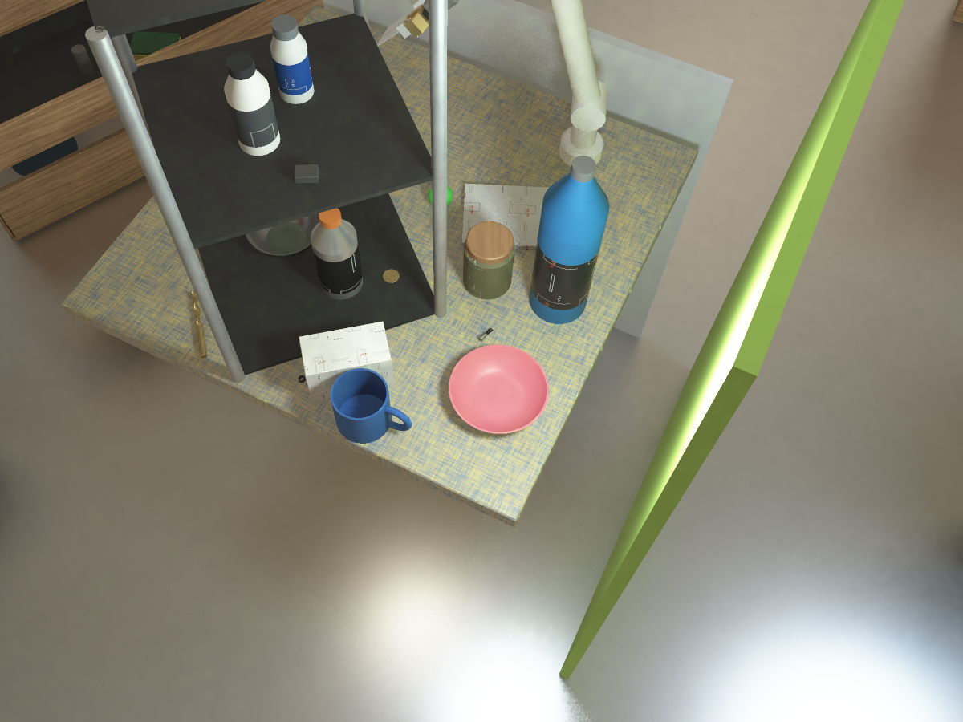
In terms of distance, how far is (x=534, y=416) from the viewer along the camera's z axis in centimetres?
130.8

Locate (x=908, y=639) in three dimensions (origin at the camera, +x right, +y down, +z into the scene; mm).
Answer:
(860, 562, 1891)

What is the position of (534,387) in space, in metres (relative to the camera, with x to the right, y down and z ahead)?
(0.076, 0.037, 1.347)

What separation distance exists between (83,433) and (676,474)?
154.9 cm

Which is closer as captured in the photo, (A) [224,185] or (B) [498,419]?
(A) [224,185]

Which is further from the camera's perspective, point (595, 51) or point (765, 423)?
point (765, 423)

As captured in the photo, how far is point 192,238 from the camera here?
1081mm

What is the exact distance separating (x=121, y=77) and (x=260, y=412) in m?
1.31

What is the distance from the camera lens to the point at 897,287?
2.31 m

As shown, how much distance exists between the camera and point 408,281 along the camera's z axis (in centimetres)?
143.5

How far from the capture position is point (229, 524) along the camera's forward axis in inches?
77.11

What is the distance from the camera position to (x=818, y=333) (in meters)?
2.23

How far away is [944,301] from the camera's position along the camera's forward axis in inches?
90.18

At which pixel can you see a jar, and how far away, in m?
(488, 260), 1.341 m

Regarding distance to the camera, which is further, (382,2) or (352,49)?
(382,2)

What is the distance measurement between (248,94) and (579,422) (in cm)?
122.6

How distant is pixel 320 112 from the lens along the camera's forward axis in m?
1.18

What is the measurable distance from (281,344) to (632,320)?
1.02m
